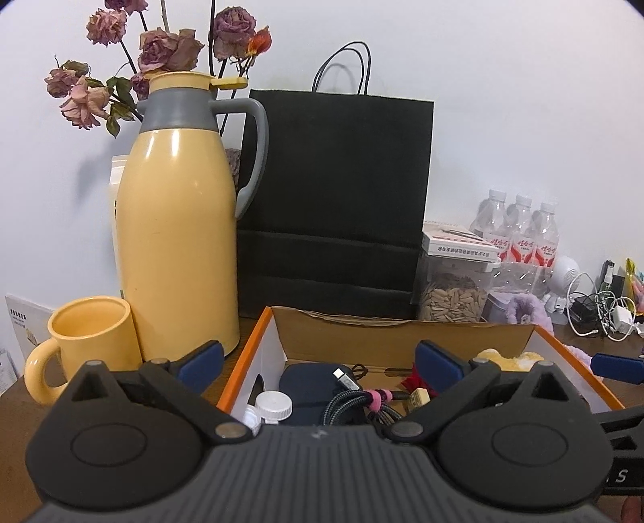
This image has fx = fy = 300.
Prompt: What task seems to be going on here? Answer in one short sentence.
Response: The gripper seems to be reaching toward an open box of small items, perhaps to pick something up or put something in, but the exact task isn't clear.

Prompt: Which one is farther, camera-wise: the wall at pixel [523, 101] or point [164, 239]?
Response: the wall at pixel [523, 101]

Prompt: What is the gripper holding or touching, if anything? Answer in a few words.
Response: Nothing that can be seen.

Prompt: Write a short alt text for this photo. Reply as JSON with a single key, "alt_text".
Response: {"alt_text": "A dark gripper in front of an open box of cables and small items on a cluttered table, with a yellow jug, a yellow mug, a black paper bag, flowers and water bottles behind it."}

